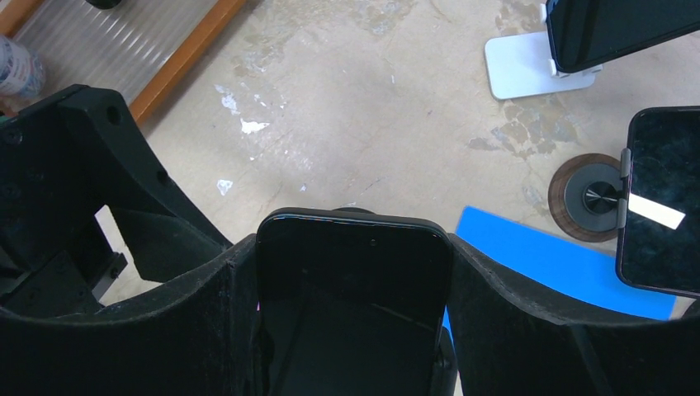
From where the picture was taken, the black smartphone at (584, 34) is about 29.9 centimeters away.
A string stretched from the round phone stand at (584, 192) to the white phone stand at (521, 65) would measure 14.8 centimeters.
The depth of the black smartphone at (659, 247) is 28.4 centimeters.
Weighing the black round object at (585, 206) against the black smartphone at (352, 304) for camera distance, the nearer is the black smartphone.
